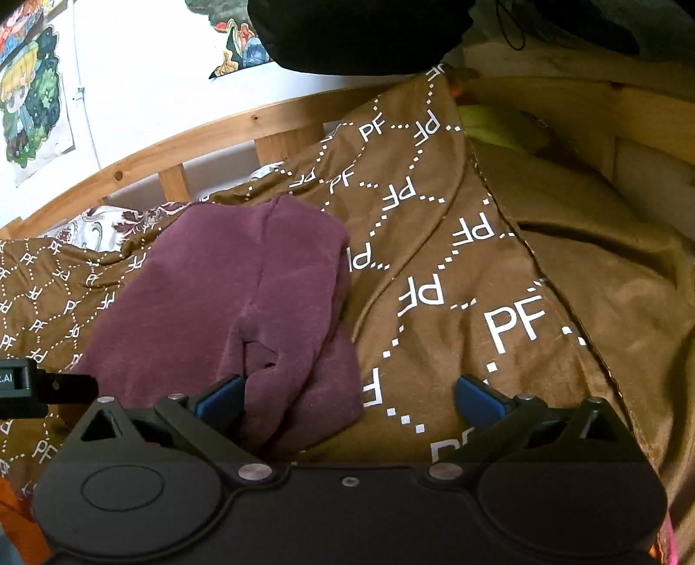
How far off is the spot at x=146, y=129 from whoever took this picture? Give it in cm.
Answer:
47.3cm
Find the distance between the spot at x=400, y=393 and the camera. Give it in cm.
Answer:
16.0cm
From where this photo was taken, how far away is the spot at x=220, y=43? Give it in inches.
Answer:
16.3in
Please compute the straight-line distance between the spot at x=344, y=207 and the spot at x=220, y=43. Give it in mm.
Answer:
461mm
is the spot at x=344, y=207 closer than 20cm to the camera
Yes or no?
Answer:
No
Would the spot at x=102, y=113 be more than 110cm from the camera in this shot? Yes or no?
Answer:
No
